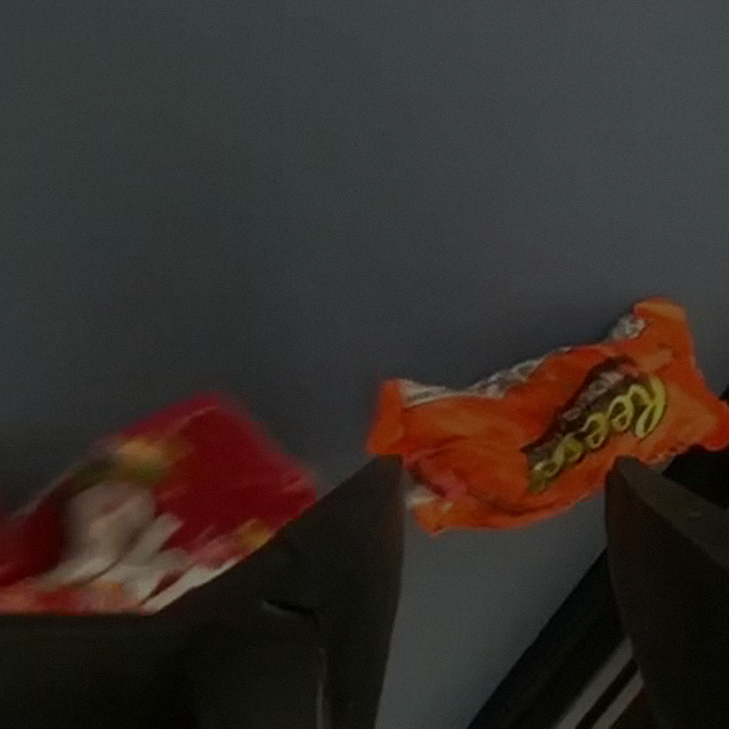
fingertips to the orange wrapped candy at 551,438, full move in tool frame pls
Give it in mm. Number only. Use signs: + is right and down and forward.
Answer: [7, -5, 6]
